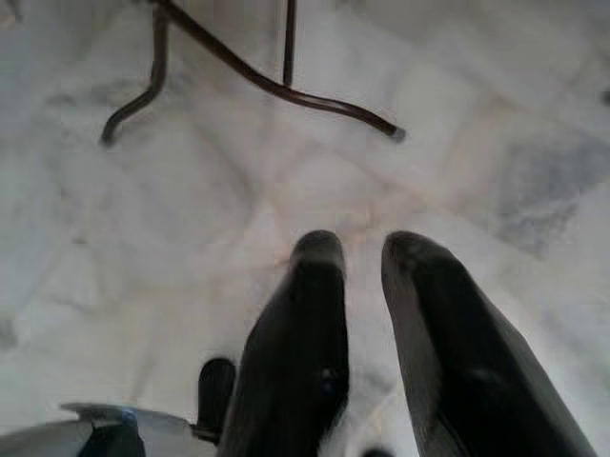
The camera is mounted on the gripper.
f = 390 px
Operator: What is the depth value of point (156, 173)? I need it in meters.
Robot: 0.815 meters
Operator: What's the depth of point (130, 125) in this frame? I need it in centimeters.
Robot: 85.7 centimeters
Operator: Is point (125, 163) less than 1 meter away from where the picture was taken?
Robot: yes
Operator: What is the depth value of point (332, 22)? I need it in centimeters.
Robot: 87.2 centimeters
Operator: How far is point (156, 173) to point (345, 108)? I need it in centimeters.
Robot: 42.5 centimeters
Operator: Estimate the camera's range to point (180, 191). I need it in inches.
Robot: 31.0 inches
